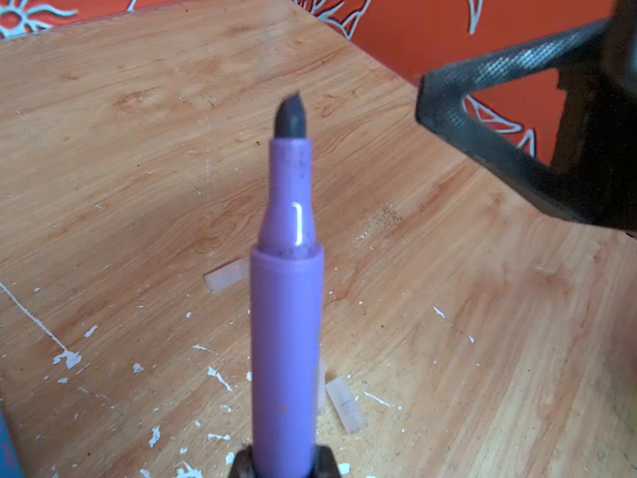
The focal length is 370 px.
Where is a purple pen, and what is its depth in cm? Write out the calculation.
Position in the image: (288, 252)
Edges: (251, 345), (319, 348)
Span in the image = √((319 − 251)² + (348 − 345)²) = 68 px
True span ≈ 1.3 cm
Depth = focal length × true span ÷ span in the image = 370 × 1.3 ÷ 68 = 7.1 cm
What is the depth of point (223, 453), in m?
0.236
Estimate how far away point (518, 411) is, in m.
0.292
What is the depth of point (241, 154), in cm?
39.1
